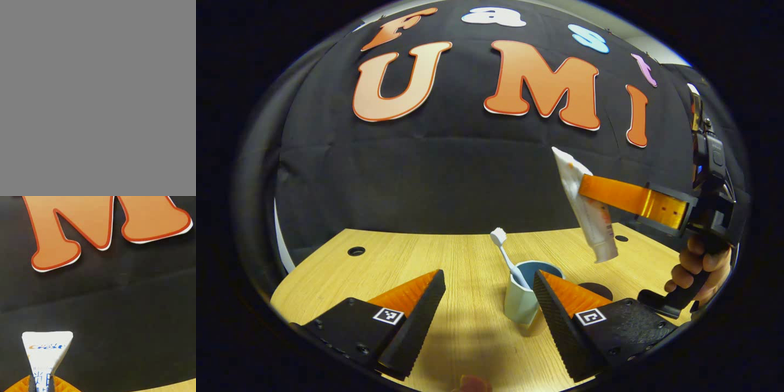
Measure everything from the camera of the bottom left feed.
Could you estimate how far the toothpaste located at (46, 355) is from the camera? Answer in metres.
It's 0.150 metres away.
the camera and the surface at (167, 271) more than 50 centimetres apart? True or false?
False
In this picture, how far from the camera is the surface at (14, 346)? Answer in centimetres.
I'd estimate 45.6 centimetres.
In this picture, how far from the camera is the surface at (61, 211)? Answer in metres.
0.373 metres, roughly.
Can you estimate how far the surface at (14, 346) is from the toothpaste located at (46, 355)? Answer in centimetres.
roughly 36.8 centimetres
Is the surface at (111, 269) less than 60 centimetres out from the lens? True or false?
True
